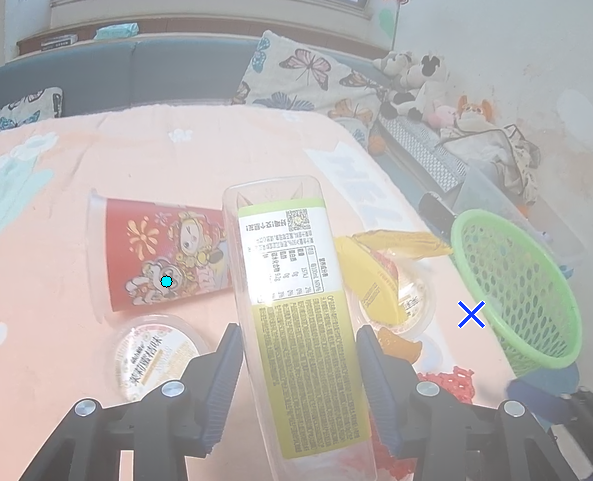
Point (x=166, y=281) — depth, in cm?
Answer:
17.6 cm
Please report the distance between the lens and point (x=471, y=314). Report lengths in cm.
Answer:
27.2 cm
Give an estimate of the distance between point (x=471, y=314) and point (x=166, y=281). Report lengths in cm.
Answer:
28.3 cm
